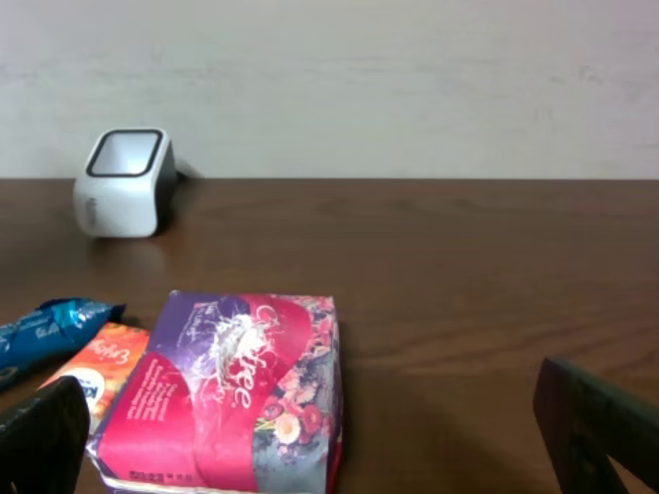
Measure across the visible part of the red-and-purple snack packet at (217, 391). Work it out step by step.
Real size ~ 11.7 cm
Edge pixels: (121, 391), (341, 391)
Size in the image = 341 - 121 = 220 px
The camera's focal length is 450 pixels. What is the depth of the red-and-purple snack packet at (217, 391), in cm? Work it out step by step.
Depth = focal length * real size / size in the image = 450 * 11.7 / 220 = 23.9 cm
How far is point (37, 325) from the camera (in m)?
0.30
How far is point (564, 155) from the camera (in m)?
0.56
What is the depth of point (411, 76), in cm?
51.9
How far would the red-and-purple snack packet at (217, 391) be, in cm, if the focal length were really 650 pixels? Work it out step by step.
Depth = focal length * real size / size in the image = 650 * 11.7 / 220 = 34.6 cm
